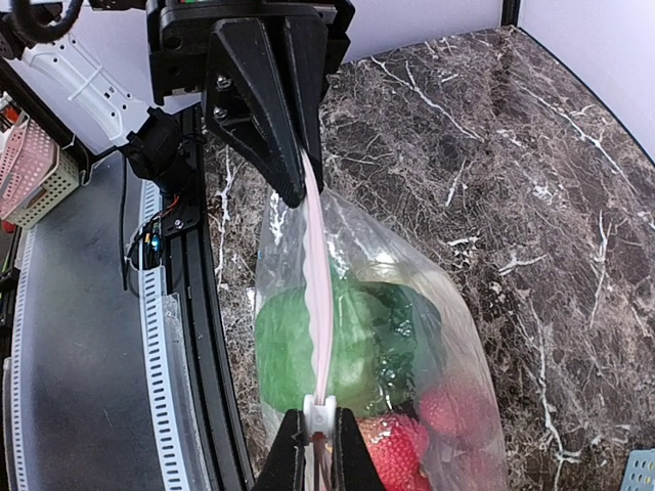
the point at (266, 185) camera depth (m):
0.51
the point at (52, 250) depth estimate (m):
0.58
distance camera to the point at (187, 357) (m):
0.42
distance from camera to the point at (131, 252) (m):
0.51
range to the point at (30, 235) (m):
0.62
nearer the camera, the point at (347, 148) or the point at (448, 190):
point at (448, 190)
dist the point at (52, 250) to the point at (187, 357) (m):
0.43
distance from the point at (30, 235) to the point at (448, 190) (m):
0.86
